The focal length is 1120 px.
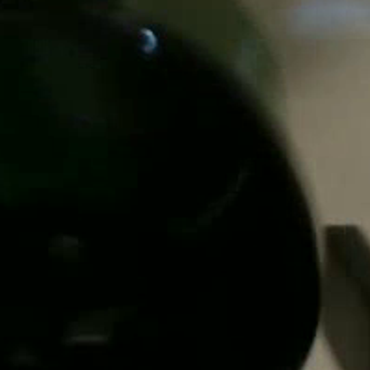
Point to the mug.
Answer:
(37, 211)

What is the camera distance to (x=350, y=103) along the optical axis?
0.24 m

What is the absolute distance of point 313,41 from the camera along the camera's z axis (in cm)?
23.8

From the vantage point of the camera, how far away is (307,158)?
0.820ft

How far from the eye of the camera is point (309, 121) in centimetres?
24.6

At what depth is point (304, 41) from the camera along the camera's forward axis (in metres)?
0.24

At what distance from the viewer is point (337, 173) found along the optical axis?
25.0 cm

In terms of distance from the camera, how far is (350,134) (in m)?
0.25

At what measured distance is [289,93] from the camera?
243 mm
